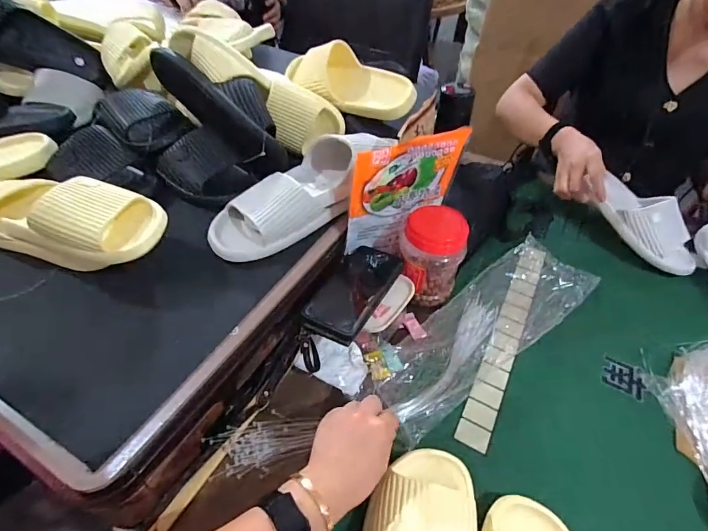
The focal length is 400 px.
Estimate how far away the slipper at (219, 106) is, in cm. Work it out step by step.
Opposite edges: (153, 50), (281, 171)
True span across the view ≈ 27.4 cm
Span in pixels = √((281 − 153)² + (171 − 50)²) = 176 px
Distance = focal length × true span ÷ span in pixels = 400 × 27.4 ÷ 176 = 62.3 cm
